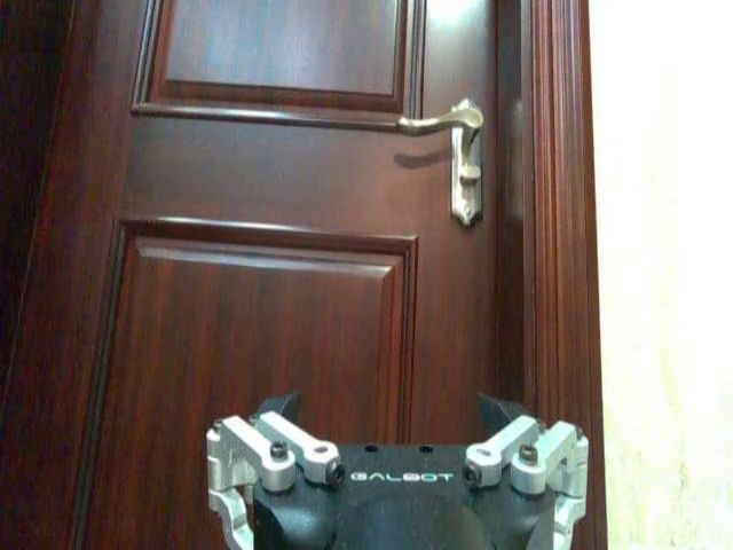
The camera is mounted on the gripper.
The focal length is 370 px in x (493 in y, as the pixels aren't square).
> between the point at [592, 55] and the point at [497, 70] which is further from camera
point at [497, 70]
> Between the point at [528, 470] and the handle located at [455, 150], how much farther out is the latter (millimetres)? A rough figure will do.
438
> In this picture, how far from the camera is the point at [657, 253] (millimetres)? A rough figure will do.
439
> How far away does the point at [301, 79] sit from the point where this was shot (millimetres)? A rough figure will do.
588
> From the camera, how far is the point at [545, 154] (millimetres)? A rough figure will do.
445
> What's the distance from my viewpoint to the point at [189, 193] (millimetres)? A rough figure will do.
560
> The point at [189, 193] is how far from the handle located at [455, 150] (millimetres)? A rough figure will do.
404
> Tell me how far it is between the point at [545, 154] and the point at [301, 79]. I need it in millimetres. A rough figure will do.
371
